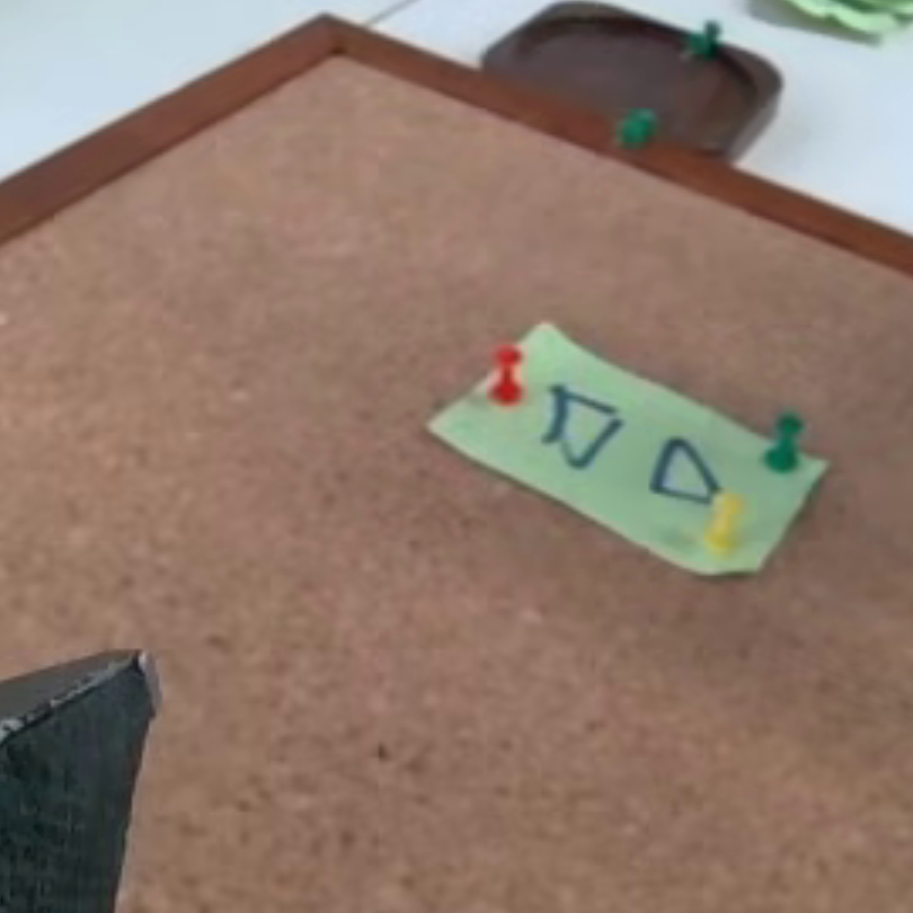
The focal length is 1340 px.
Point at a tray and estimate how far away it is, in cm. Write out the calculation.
Location: (637, 76)
Endpoints: (514, 27), (769, 117)
Size in pixels = √((769 − 514)² + (117 − 27)²) = 270 px
Actual size ≈ 9.0 cm
Distance from the camera = focal length × actual size / size in pixels = 1340 × 9.0 / 270 = 44.7 cm
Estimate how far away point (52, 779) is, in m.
0.08
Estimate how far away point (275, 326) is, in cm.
30.5
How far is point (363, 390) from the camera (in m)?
0.29
